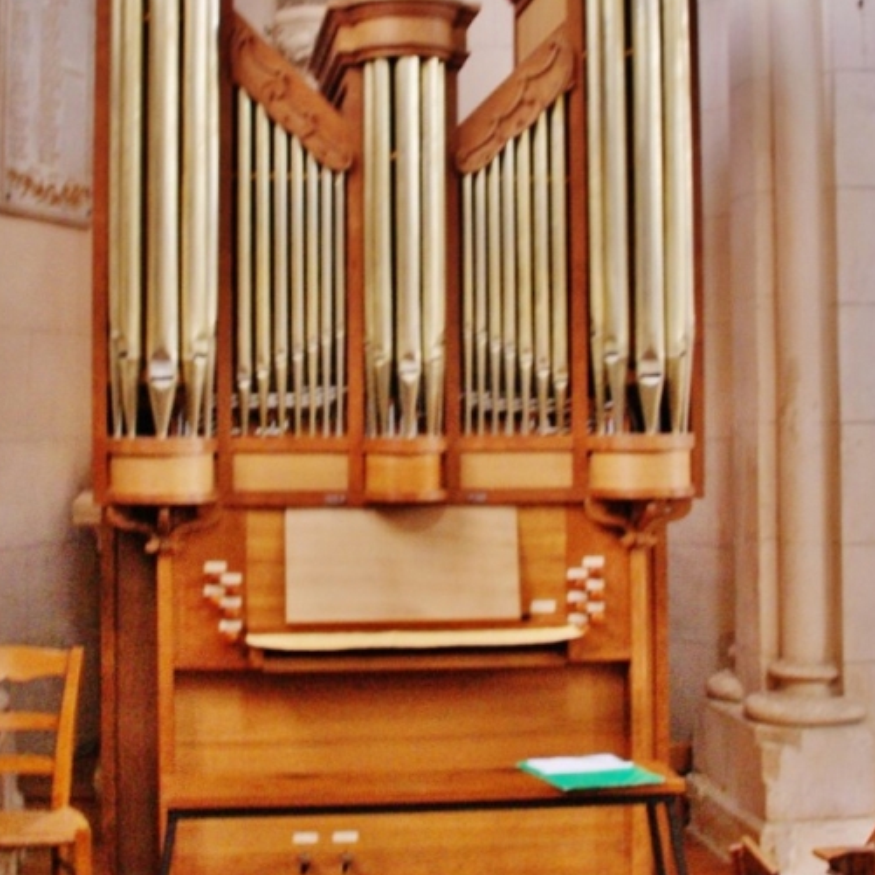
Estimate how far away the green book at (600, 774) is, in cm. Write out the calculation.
Edges: (519, 762), (662, 780)
Actual span ≈ 38.2 cm
Span in the image = √((662 - 519)² + (780 - 762)²) = 144 px
Focal length ≈ 1700 px
Depth = focal length × actual span / span in the image = 1700 × 38.2 / 144 = 451.0 cm
